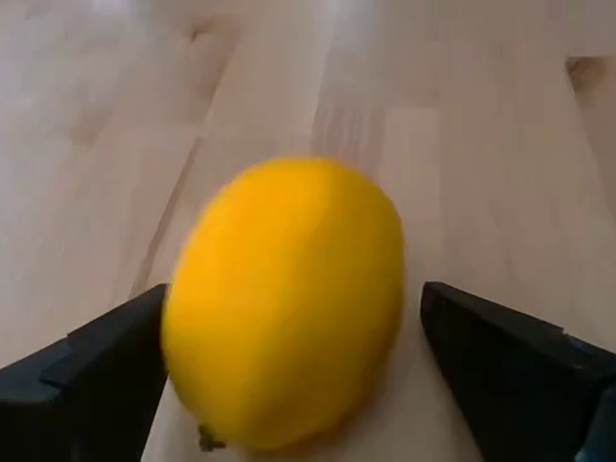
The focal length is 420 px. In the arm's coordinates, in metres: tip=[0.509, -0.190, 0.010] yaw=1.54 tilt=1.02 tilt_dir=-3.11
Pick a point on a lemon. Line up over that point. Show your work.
Lemon: at (282, 302)
Where the gripper would land: (298, 308)
Gap right in the image: about -0.003 m
Gap up in the image: about -0.015 m
Image right, in the arm's axes = (cos(yaw), sin(yaw)) = (cos(1.54), sin(1.54)) = (0.031, 1.000)
Image up, in the arm's axes = (-sin(yaw), cos(yaw)) = (-1.000, 0.031)
Move = gap right * image right + gap up * image up = -0.003 * (0.031, 1.000) + (-0.015) * (-1.000, 0.031) = (0.015, -0.003) m
Target = tip + move = (0.509, -0.190) + (0.015, -0.003) = (0.524, -0.193) m
Length of the move = sqrt(0.015^2 + (-0.003)^2) = 0.015 m
Lined up to begin with (within 0.02 m)? 0.015 < 0.02, so yes
